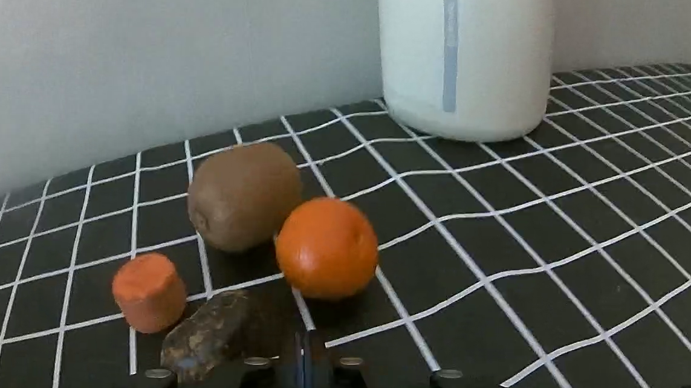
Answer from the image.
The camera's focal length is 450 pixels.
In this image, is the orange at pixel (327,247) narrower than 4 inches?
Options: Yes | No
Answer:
Yes
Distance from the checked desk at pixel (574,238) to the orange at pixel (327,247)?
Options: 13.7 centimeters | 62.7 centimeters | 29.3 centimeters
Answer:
13.7 centimeters
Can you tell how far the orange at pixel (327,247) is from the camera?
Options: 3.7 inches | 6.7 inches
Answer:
6.7 inches
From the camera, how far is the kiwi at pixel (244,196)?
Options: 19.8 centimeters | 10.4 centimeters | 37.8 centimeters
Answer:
19.8 centimeters
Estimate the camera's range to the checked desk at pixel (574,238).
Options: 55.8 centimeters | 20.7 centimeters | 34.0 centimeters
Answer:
20.7 centimeters
